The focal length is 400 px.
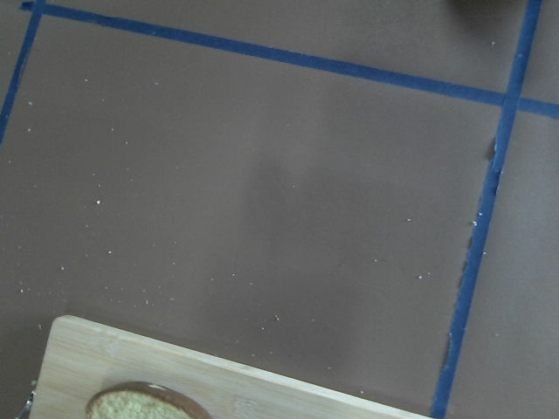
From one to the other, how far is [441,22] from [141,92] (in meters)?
0.247

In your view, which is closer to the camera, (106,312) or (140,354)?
(140,354)

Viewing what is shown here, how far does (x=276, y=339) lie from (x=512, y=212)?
200 mm

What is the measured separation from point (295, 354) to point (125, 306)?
5.63 inches

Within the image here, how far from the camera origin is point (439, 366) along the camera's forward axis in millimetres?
295

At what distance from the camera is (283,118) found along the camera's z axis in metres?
0.323

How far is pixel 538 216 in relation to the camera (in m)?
0.294

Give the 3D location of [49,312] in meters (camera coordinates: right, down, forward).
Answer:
(-0.194, 0.087, 0.337)

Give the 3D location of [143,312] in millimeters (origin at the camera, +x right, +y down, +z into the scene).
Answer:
(-111, 85, 327)

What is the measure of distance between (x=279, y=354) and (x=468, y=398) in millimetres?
141

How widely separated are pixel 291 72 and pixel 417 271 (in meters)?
0.184

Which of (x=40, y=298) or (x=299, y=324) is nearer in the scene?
(x=299, y=324)

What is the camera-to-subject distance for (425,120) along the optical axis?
0.308m

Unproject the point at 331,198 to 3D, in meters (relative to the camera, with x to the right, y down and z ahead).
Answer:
(0.040, -0.007, 0.314)

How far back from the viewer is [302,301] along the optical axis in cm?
31.2

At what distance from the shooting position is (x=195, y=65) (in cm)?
33.5

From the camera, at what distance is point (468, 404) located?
29.1cm

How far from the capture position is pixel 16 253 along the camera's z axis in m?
0.346

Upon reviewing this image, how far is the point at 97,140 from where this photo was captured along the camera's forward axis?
343mm

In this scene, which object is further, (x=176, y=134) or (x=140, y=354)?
(x=176, y=134)

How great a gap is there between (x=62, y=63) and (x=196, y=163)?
153 millimetres
